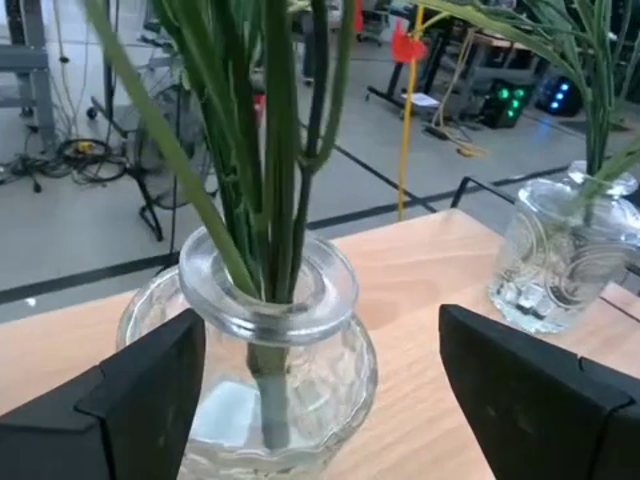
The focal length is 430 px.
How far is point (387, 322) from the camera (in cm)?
23.7
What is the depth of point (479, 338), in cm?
8.6
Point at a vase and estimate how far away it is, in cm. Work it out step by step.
Location: (579, 231)
Edges: (498, 309), (620, 176)
Size in the image = sqrt((620 - 498)**2 + (309 - 176)**2) = 180 px
Actual size ~ 9.6 cm
Depth = focal length * actual size / size in the image = 430 * 9.6 / 180 = 22.9 cm
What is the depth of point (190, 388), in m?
0.092
